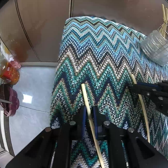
the blue-green zigzag knitted cloth at (104, 58) distance from viewpoint: 15.3 cm.
the spot at pixel (108, 59) → the blue-green zigzag knitted cloth at (104, 58) length: 1.0 cm.
straight-line distance the spot at pixel (123, 28) to the spot at pixel (151, 120): 31.0 cm.
the spot at pixel (134, 108)–the spot at pixel (65, 147) distance: 13.9 cm.
the spot at pixel (92, 110) z distance from camera: 11.9 cm.
shallower of the spot at pixel (89, 92) and the spot at pixel (108, 59): The spot at pixel (89, 92).
closest between the spot at pixel (134, 108) and the spot at pixel (123, 28): The spot at pixel (134, 108).
depth at the spot at pixel (65, 147): 4.8 cm.
